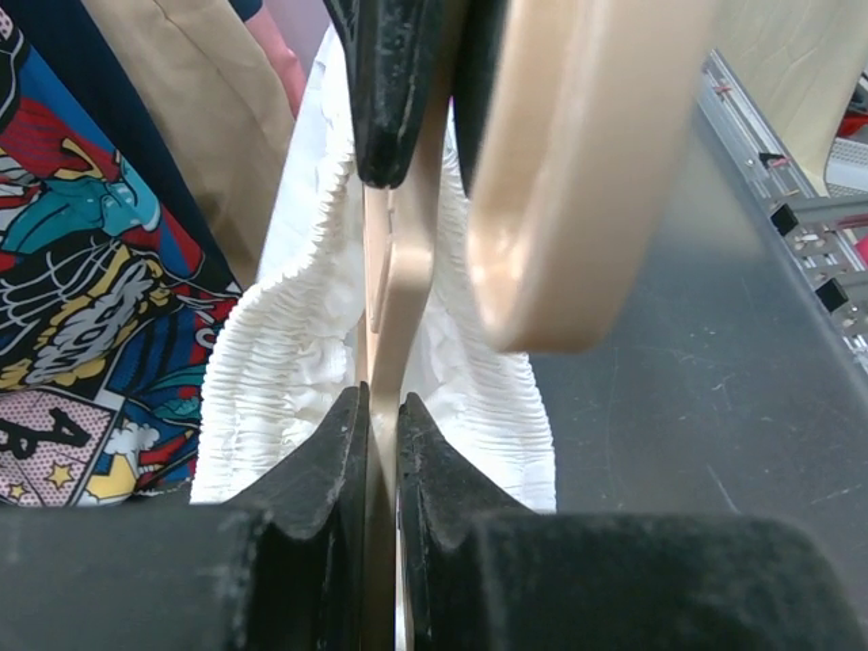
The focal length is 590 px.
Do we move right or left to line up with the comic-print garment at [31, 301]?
left
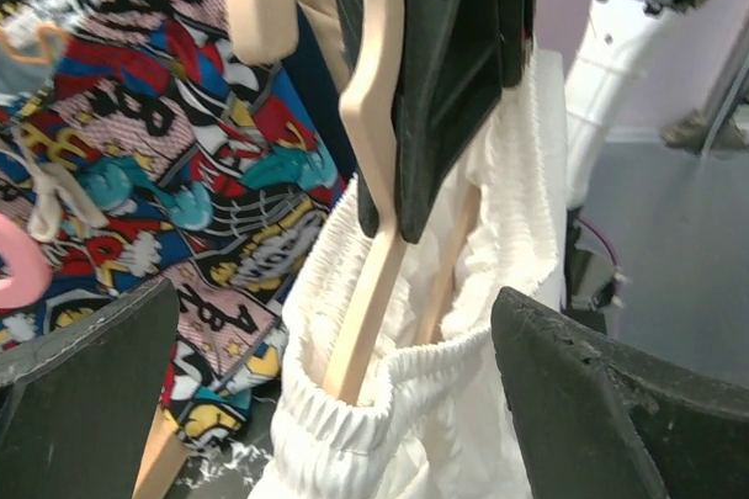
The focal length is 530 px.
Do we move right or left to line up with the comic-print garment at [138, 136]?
left
